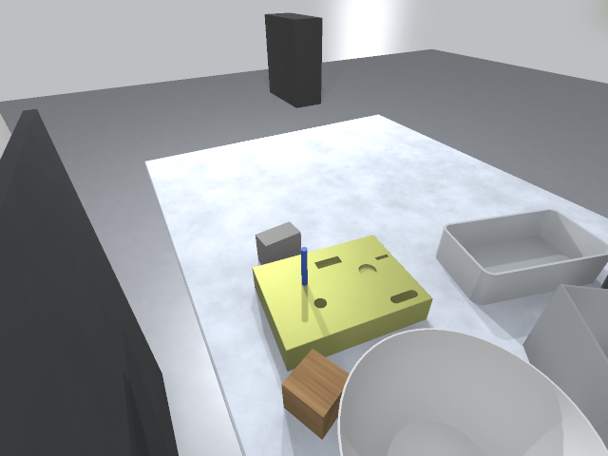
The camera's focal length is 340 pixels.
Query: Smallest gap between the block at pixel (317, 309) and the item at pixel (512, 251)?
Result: 6 cm
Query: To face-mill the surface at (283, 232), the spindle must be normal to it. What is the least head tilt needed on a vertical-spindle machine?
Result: 1 degree
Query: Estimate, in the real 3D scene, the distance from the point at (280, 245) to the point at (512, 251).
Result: 31 cm
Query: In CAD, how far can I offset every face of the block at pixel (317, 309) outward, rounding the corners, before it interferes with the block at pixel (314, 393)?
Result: 1 cm
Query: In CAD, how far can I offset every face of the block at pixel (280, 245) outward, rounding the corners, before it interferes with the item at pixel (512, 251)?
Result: 18 cm
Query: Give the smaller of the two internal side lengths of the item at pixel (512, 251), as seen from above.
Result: 9 cm
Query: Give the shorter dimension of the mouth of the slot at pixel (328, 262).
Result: 1 cm
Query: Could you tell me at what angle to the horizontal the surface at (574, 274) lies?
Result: 90 degrees
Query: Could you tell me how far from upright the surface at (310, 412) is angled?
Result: 1 degree
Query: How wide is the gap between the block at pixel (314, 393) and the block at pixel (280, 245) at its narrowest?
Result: 14 cm
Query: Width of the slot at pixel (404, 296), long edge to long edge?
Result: 1 cm
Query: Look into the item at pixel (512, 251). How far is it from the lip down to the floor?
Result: 4 cm
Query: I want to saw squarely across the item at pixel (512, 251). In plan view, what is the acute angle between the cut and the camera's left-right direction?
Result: 78 degrees
